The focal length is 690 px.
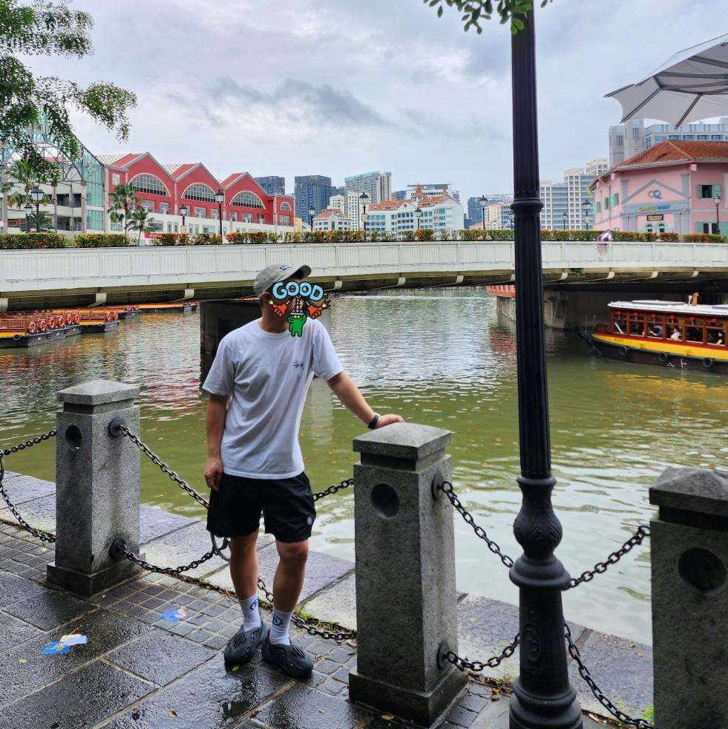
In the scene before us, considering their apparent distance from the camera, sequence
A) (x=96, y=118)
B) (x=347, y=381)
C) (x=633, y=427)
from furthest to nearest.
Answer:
(x=96, y=118) > (x=633, y=427) > (x=347, y=381)

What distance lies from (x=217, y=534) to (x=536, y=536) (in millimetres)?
1691

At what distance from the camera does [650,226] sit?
5338 centimetres

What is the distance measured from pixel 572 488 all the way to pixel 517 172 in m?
8.98

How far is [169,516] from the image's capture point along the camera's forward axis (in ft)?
21.7

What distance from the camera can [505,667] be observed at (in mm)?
3845

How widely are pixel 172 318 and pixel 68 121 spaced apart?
44.5 metres

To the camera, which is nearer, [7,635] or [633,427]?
[7,635]

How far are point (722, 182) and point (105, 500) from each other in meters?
56.0

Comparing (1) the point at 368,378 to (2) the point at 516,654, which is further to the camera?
(1) the point at 368,378

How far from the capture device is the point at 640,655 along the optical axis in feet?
12.9

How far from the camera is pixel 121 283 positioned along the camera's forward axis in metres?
18.8

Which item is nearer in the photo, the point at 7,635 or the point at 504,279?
the point at 7,635

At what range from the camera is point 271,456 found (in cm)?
360

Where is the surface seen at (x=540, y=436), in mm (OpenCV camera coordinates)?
(809, 329, 3118)

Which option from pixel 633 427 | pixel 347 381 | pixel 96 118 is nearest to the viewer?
pixel 347 381

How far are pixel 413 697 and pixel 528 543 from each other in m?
0.98

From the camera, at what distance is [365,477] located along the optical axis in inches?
134

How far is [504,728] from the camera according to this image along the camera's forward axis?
3.28m

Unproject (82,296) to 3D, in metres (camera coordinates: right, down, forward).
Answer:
(-7.79, -1.88, 19.21)

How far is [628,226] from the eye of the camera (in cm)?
5562

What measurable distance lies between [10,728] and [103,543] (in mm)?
1714

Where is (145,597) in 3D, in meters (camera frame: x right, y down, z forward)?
(-1.55, 1.65, 4.87)
